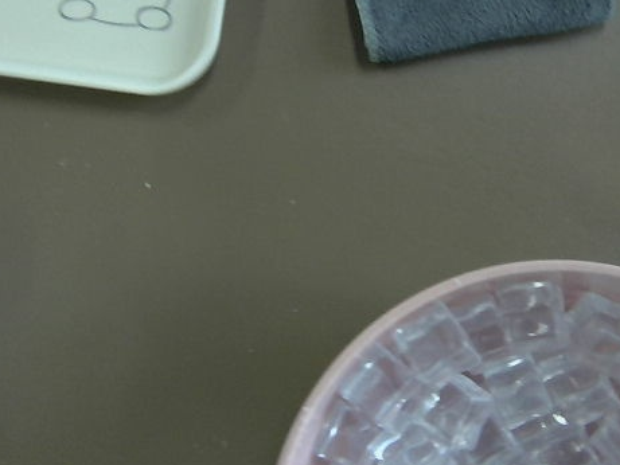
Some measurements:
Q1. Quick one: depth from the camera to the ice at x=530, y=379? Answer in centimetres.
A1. 24.0 centimetres

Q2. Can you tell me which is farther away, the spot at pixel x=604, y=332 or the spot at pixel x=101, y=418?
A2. the spot at pixel x=101, y=418

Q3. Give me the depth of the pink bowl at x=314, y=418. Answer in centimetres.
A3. 22.4 centimetres

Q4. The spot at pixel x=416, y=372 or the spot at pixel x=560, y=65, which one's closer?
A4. the spot at pixel x=416, y=372

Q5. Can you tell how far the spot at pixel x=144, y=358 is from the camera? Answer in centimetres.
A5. 32.2 centimetres

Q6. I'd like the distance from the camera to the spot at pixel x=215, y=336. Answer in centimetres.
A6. 31.8 centimetres

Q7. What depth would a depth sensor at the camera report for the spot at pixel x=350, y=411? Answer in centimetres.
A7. 24.3 centimetres

